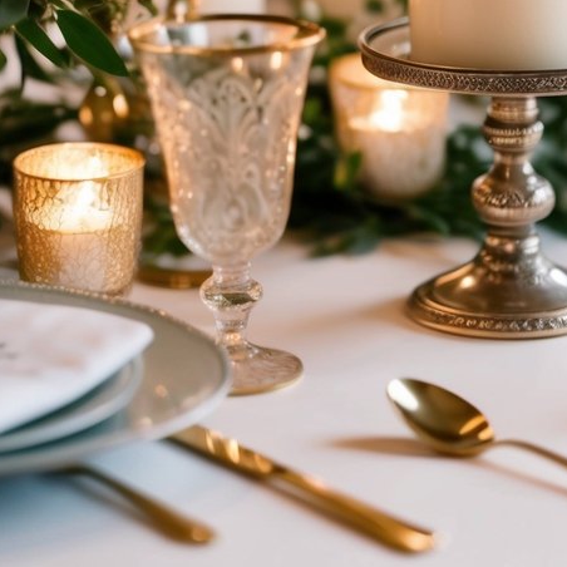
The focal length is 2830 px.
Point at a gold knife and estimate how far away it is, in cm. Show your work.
Location: (309, 491)
Edges: (174, 433), (433, 546)
Apparent size = √((433 - 174)² + (546 - 433)²) = 283 px
Real size ≈ 9.0 cm
Distance from the camera = focal length · real size / apparent size = 2830 · 9.0 / 283 = 90.0 cm
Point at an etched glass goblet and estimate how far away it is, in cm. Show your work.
Location: (231, 158)
Edges: (218, 15), (249, 393)
Apparent size = √((249 - 218)² + (393 - 15)²) = 379 px
Real size ≈ 13.6 cm
Distance from the camera = focal length · real size / apparent size = 2830 · 13.6 / 379 = 101.6 cm
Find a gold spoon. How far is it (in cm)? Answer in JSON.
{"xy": [478, 438], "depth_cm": 94.5}
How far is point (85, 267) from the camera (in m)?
1.053
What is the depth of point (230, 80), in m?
1.008
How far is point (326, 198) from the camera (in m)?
1.213
